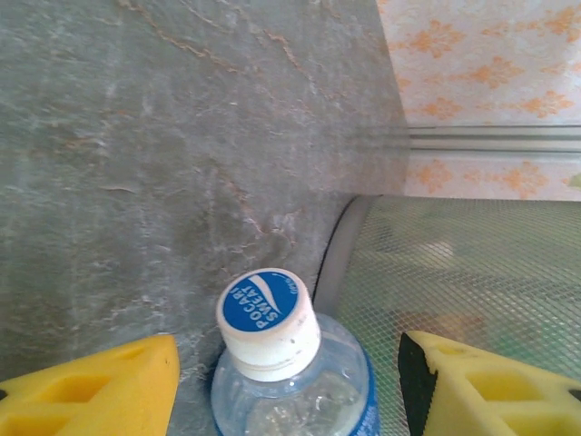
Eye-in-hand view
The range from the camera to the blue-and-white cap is 104 millimetres.
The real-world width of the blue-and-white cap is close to 28 millimetres.
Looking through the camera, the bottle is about 112 millimetres away.
